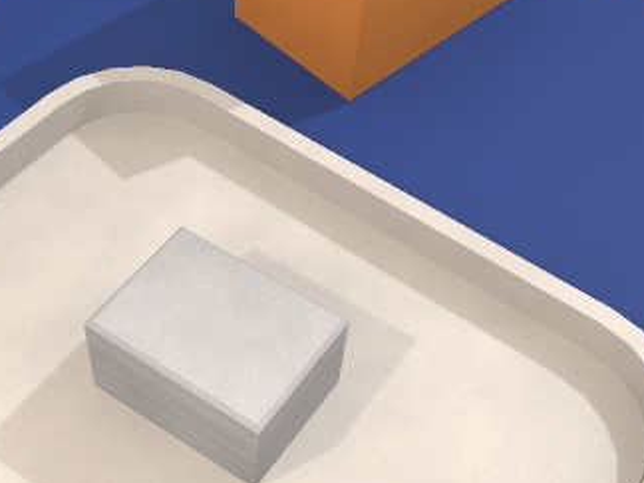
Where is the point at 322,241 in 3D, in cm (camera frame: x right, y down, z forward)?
(0.0, 0.0, 29.4)

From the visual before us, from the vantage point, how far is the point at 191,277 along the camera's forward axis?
0.246m

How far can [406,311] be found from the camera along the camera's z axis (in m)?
0.281

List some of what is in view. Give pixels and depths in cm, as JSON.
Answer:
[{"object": "block", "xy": [217, 354], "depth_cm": 23.3}]

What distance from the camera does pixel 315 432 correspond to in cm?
25.5

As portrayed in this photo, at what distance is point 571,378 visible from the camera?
0.890ft

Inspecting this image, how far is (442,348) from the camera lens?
27.4 cm

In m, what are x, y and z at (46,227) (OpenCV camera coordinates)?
(-0.076, -0.004, 0.289)

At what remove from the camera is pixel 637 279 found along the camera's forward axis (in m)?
0.298

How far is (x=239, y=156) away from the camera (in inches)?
12.29

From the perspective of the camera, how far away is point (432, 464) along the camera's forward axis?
0.252 meters
